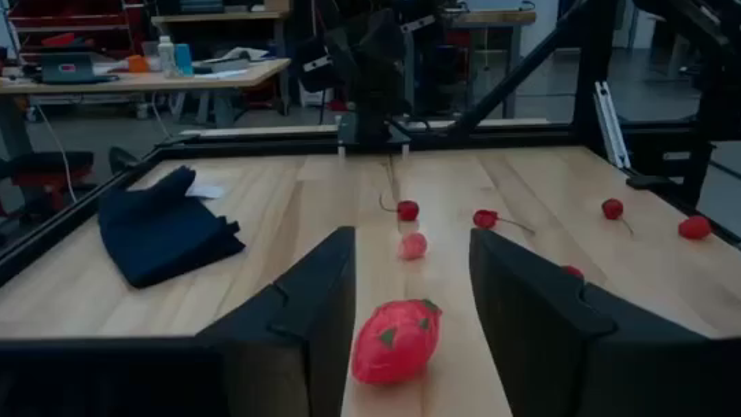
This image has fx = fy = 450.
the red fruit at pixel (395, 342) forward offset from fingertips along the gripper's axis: 133mm
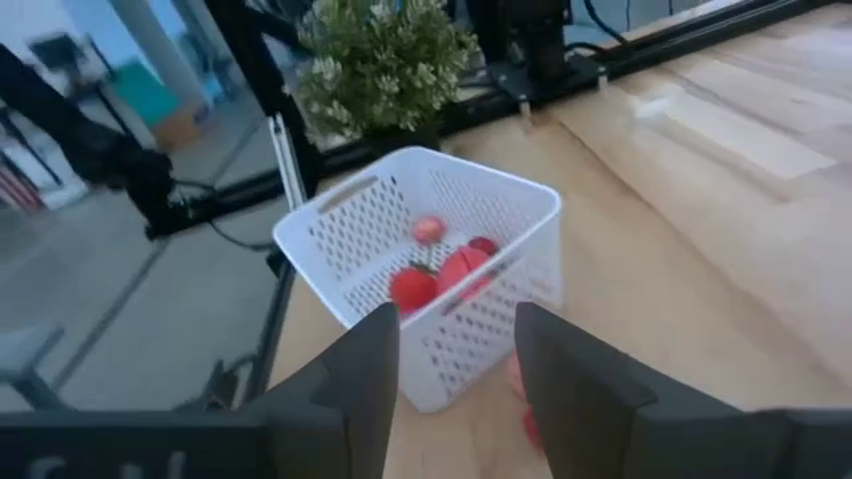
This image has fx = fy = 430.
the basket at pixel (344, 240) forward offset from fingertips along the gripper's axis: 274mm
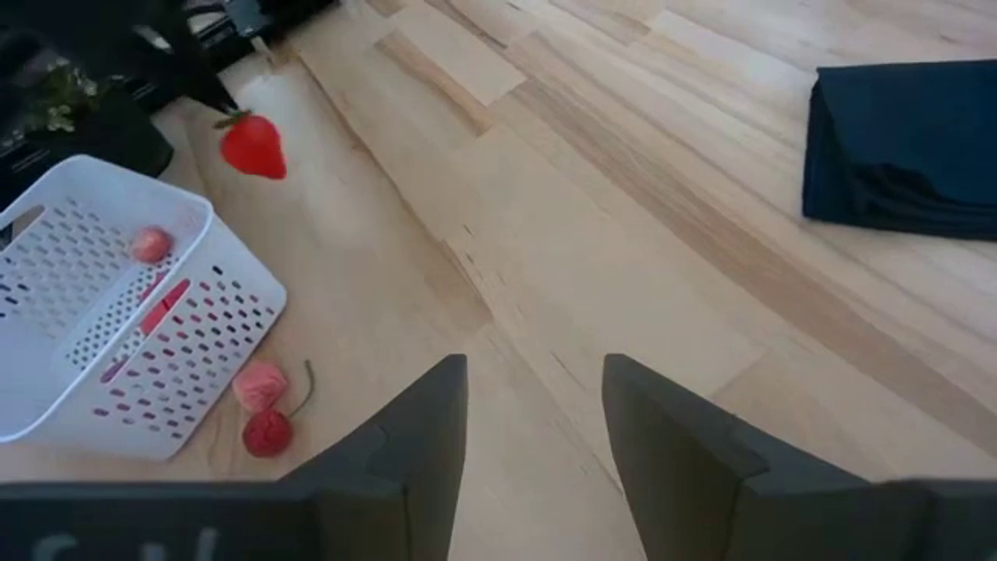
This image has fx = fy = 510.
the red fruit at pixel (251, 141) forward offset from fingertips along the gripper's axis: 226mm
